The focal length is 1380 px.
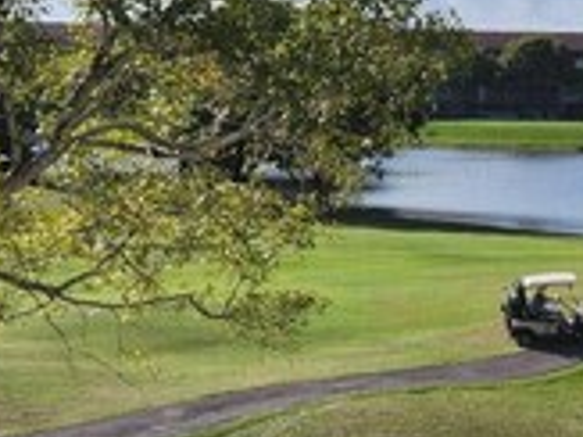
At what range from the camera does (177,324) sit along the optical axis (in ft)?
5.50

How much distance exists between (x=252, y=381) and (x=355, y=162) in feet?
1.00

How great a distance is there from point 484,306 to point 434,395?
0.14m

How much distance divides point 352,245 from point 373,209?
57 millimetres

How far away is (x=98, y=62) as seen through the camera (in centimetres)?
165

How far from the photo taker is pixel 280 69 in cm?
173

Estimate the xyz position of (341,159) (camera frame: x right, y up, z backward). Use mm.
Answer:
(65, 74, -1743)

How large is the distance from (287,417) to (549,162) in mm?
500

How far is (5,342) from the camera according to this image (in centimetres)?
156

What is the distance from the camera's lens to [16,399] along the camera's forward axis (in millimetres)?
1566

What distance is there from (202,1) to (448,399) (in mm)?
617

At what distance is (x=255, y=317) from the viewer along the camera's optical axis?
5.64ft

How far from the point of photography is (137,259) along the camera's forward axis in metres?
1.67

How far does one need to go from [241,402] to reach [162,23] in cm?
47

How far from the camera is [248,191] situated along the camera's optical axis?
5.62 ft

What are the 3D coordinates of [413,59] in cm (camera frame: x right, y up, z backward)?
(16, 20, -178)

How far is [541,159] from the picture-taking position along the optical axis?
1.86 meters

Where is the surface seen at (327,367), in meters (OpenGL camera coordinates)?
(0.05, -0.19, -1.75)
